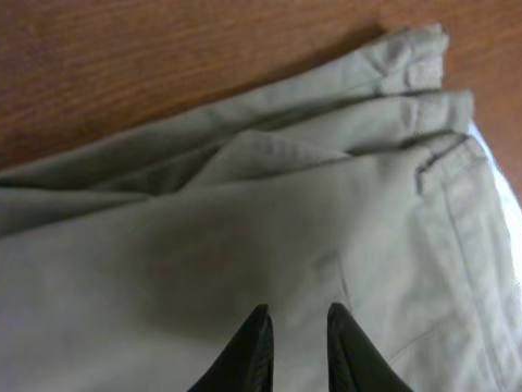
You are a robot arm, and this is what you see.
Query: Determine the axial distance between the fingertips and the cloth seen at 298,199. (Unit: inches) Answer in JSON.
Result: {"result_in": 2.4}
